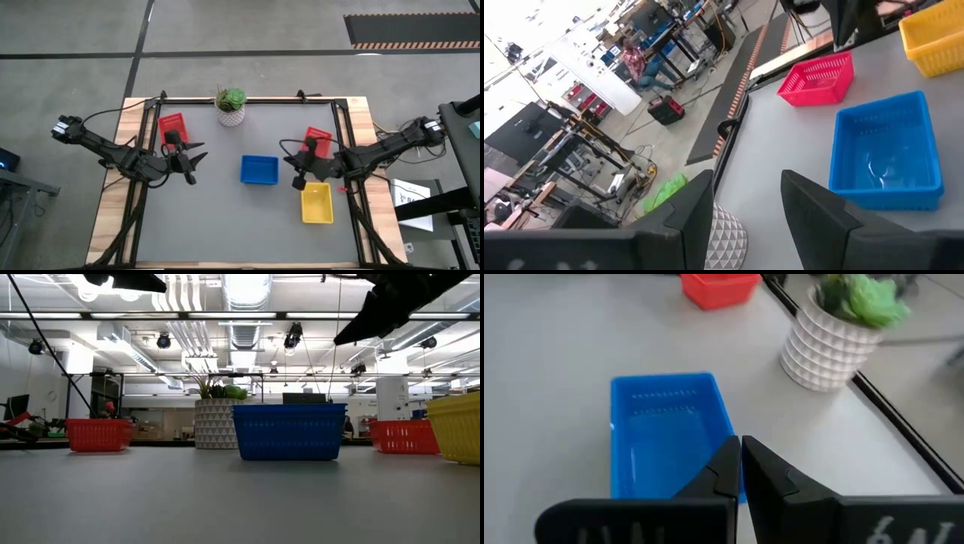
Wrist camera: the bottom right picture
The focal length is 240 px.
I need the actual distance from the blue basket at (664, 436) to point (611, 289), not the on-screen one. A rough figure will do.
about 37 centimetres
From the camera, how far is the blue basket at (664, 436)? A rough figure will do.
about 29 centimetres
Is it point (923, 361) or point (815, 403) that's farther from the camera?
point (923, 361)
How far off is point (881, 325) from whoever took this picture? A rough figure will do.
about 32 centimetres
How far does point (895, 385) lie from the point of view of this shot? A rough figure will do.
about 173 centimetres
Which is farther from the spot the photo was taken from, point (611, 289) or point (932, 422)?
point (932, 422)
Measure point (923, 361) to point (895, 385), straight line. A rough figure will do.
about 56 centimetres
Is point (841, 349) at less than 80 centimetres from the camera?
yes
